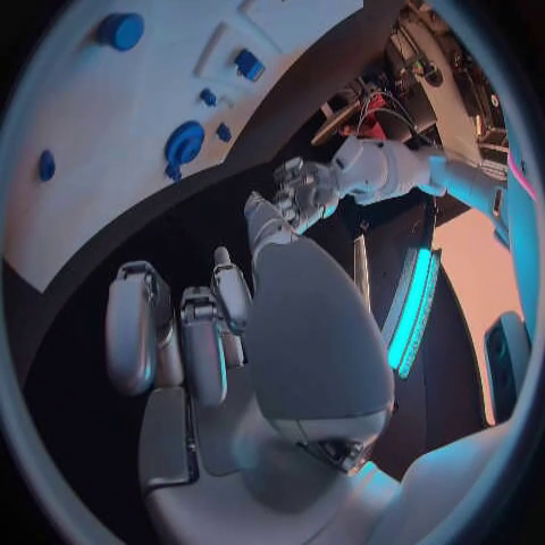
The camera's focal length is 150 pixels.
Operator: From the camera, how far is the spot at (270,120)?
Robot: It's about 315 millimetres away.
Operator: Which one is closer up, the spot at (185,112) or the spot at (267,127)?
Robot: The spot at (185,112) is closer to the camera.
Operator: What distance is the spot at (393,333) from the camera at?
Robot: About 380 millimetres from the camera.
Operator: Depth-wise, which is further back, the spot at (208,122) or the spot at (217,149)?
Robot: The spot at (217,149).
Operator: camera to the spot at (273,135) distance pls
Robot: Close to 419 millimetres.
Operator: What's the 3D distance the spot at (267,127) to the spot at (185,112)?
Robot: roughly 282 millimetres
